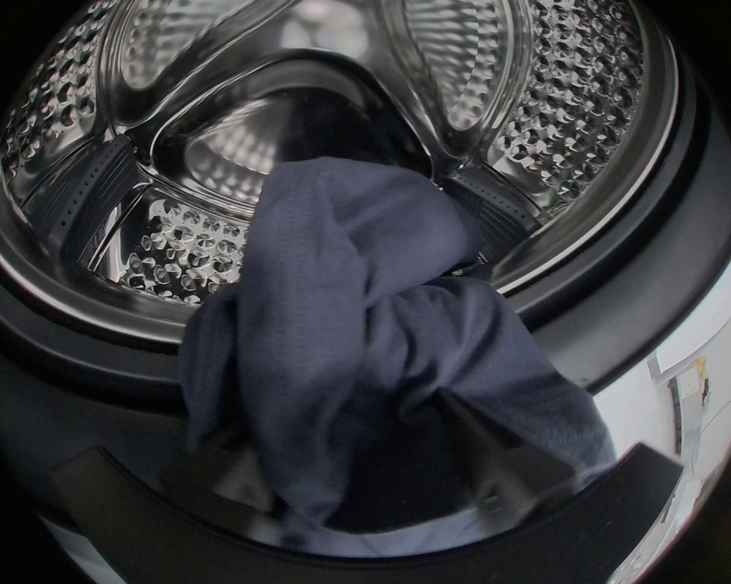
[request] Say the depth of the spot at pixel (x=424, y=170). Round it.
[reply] Approx. 25 cm.
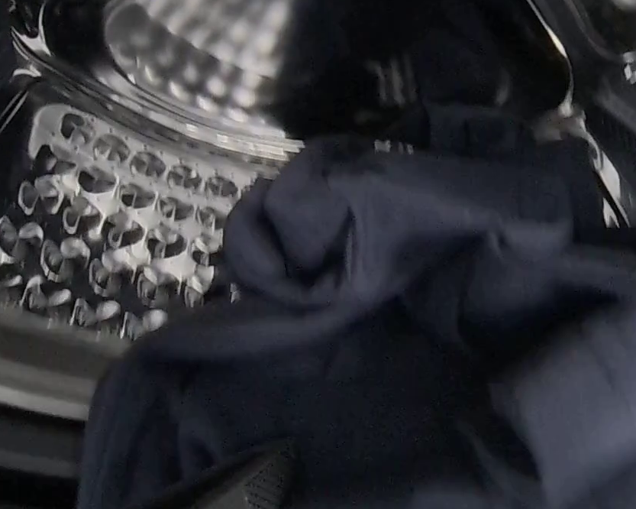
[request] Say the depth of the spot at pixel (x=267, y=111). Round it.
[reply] Approx. 31 cm.
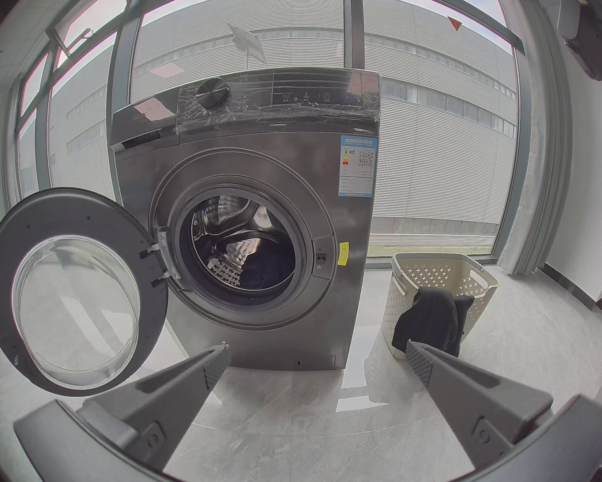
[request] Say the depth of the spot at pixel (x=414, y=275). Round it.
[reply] Approx. 70 cm.
